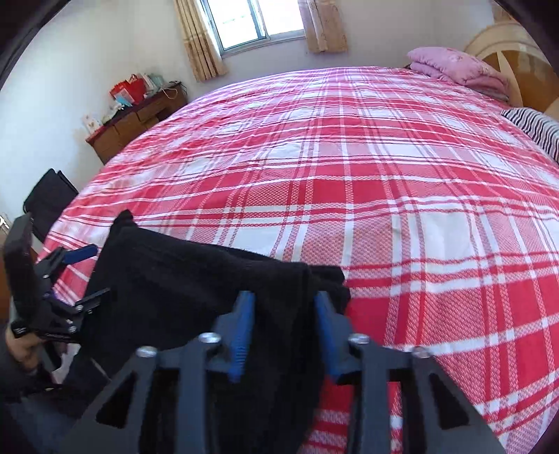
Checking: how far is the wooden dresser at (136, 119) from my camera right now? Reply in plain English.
The wooden dresser at (136, 119) has a depth from the camera of 1.49 m.
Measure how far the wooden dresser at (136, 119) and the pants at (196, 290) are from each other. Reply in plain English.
Going straight from the wooden dresser at (136, 119) to the pants at (196, 290) covers 2.27 m.
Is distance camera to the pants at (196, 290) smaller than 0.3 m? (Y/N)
Y.
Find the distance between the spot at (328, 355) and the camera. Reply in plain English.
Seen from the camera, the spot at (328, 355) lies at a depth of 0.07 m.
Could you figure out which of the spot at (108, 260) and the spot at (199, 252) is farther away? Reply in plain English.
Looking at the spot at (108, 260) and the spot at (199, 252), the one further back is the spot at (108, 260).
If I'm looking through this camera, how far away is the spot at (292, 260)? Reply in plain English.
The estimated depth of the spot at (292, 260) from the camera is 0.17 m.
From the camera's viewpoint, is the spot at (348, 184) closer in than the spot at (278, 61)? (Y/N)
Y.
